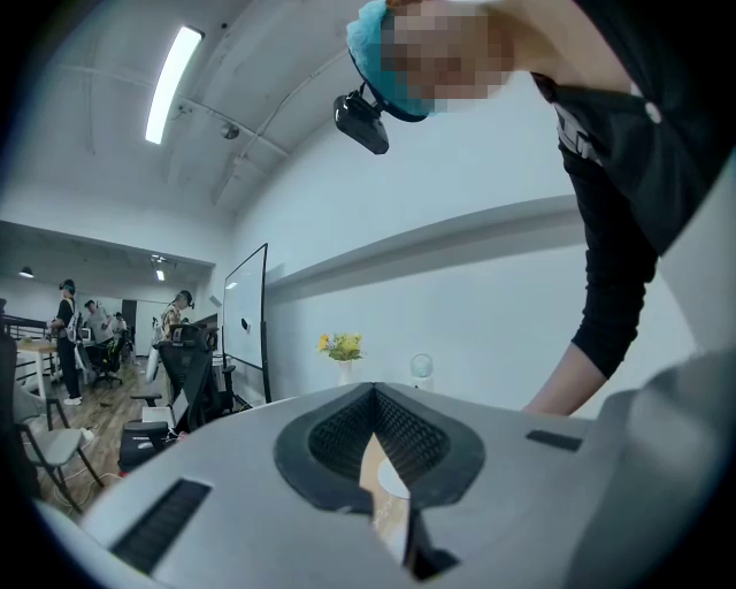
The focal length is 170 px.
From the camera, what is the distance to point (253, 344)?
107.7cm

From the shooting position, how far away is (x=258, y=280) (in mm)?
1125

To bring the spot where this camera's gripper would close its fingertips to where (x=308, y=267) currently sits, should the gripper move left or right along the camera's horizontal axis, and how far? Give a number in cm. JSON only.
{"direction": "left", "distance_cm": 39.7}

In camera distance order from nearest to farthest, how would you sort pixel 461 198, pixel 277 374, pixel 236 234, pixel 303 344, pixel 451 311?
pixel 461 198
pixel 451 311
pixel 303 344
pixel 277 374
pixel 236 234

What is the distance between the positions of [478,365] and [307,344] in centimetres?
111.2

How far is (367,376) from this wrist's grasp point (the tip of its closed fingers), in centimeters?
92.9

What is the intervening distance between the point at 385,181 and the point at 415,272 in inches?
19.98

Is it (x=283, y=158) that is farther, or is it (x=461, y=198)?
(x=283, y=158)

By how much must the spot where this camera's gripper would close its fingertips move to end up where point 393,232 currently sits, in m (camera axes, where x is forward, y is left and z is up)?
(0.645, -0.102, 0.339)

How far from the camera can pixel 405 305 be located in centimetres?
85.6

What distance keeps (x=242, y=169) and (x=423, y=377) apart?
112.01 inches

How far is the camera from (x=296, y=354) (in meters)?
1.31

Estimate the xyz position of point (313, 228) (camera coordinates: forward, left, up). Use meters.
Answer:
(1.087, 0.377, 0.454)

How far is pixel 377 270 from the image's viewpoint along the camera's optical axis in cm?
96.0

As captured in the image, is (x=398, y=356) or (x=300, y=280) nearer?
(x=398, y=356)

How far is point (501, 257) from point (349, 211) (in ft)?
2.66

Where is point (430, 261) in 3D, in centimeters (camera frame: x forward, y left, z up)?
(80.2, -29.4, 16.6)

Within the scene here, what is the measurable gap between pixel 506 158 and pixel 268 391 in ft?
5.90

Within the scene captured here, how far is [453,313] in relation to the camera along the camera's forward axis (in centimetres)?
72.6

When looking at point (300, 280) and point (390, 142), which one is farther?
point (300, 280)

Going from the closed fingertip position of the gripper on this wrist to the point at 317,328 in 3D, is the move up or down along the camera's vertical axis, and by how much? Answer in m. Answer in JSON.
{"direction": "down", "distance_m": 0.177}

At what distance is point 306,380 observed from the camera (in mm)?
1231

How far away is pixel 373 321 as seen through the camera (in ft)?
3.12

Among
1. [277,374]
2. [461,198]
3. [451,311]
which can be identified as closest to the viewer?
[461,198]

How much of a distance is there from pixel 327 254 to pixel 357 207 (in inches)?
12.49

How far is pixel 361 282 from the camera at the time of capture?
1013 mm

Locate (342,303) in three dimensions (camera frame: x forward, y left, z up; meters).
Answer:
(1.083, 0.174, -0.045)
